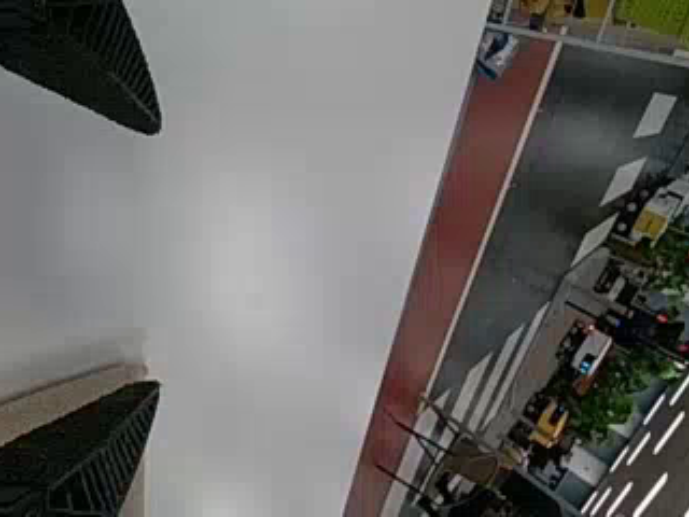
what depth is the spot at pixel x=647, y=231 at
Answer in m. Answer: 7.59 metres
Does the spot at pixel x=668, y=257 or the spot at pixel x=175, y=386 sit farther from the camera? Answer: the spot at pixel x=668, y=257
The spot at pixel x=52, y=253 nearer to the lens than the spot at pixel x=582, y=220? Answer: yes
From where this photo was taken, how far away is the spot at pixel x=625, y=291 (m)? Answer: 7.85 metres
